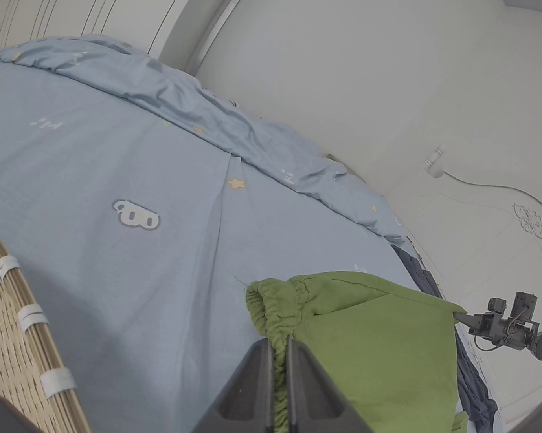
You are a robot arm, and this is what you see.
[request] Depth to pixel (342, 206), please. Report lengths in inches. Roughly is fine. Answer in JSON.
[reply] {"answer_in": 23}
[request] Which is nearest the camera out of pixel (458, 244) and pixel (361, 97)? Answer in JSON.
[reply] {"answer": "pixel (458, 244)"}
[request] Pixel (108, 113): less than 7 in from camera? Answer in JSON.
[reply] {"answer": false}
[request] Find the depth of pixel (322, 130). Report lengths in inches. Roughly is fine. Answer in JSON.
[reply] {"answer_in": 58}
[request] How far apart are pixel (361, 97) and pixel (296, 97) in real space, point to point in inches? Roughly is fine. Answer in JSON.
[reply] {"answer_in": 19}
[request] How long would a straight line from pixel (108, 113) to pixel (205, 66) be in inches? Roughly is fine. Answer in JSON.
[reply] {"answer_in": 46}
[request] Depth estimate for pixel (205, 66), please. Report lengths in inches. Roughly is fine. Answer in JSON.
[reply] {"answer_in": 45}
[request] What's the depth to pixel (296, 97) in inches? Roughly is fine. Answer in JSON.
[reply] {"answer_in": 52}
